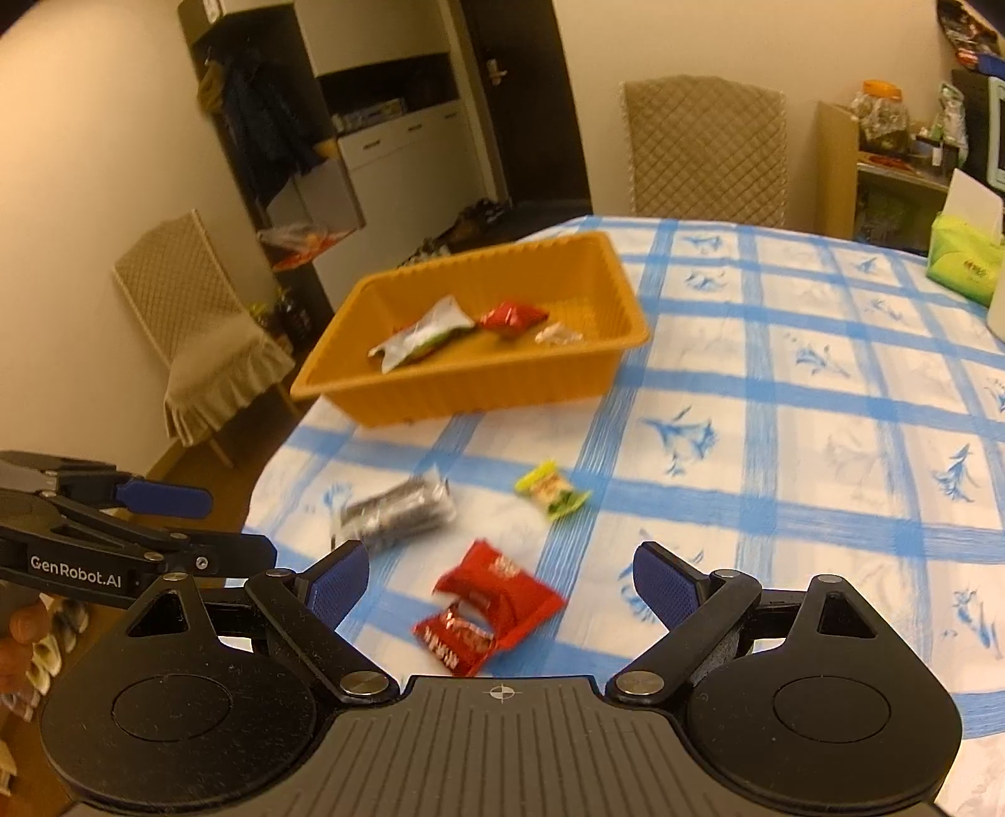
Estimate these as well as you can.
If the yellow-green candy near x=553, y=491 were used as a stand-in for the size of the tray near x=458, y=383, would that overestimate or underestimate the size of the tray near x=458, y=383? underestimate
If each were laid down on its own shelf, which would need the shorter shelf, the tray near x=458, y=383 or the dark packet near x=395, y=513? the dark packet
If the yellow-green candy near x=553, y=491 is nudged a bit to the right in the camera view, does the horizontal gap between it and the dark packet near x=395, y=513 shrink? no
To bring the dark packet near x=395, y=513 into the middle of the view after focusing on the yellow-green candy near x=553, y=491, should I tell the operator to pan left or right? left
